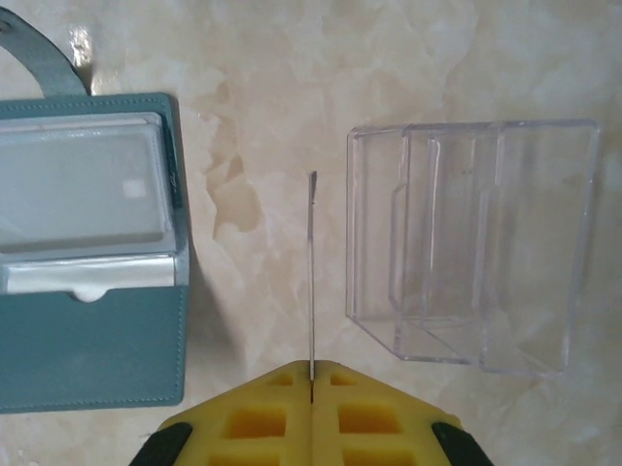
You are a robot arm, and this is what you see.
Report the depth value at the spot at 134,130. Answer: 18.4 centimeters
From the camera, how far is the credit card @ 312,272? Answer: 21.0 centimeters
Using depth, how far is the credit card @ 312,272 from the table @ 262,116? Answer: 8.6 centimeters
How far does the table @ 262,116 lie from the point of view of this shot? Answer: 19.3 centimeters
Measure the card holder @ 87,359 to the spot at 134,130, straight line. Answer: 11.5 centimeters
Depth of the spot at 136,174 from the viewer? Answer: 18.7 centimeters
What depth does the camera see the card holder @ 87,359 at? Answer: 18.7 centimeters
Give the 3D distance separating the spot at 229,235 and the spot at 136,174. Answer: 5.5 centimeters
